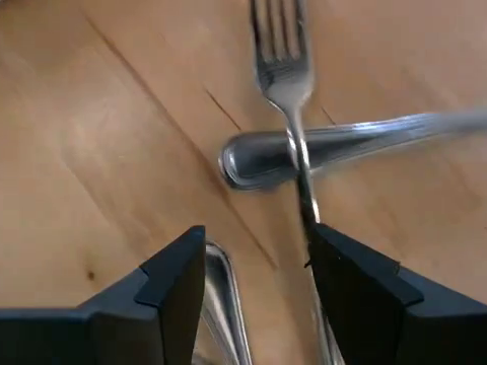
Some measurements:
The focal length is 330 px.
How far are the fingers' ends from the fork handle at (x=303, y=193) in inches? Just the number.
1
